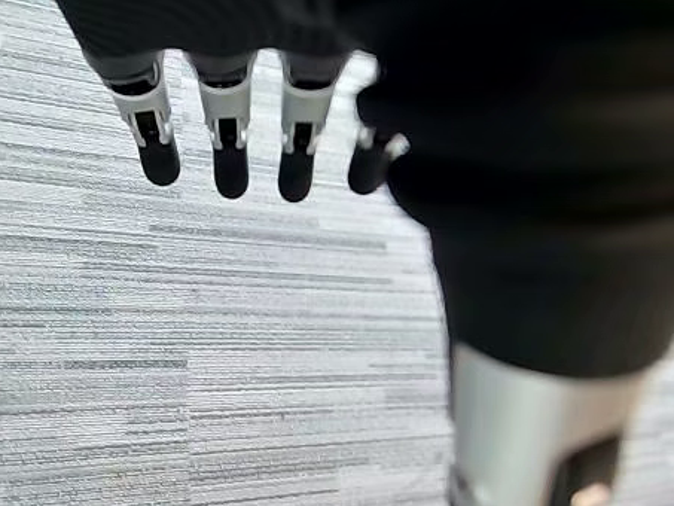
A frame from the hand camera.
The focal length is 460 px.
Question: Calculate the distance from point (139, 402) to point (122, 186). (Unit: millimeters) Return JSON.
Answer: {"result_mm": 287}

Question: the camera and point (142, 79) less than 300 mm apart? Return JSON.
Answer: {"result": true}

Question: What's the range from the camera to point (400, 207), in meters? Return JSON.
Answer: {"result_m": 0.065}

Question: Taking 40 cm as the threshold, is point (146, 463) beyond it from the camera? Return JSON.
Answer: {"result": true}

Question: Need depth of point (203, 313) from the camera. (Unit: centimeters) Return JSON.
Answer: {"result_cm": 61.4}

